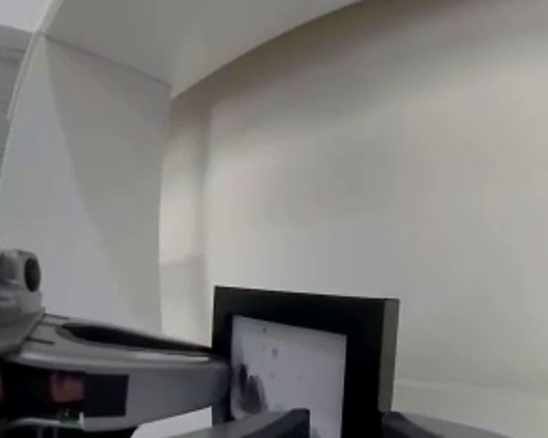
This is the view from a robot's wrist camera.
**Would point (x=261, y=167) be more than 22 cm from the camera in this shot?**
yes

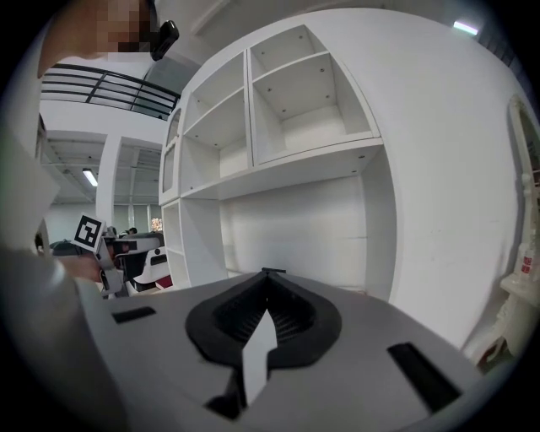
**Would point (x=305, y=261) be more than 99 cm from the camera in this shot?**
no

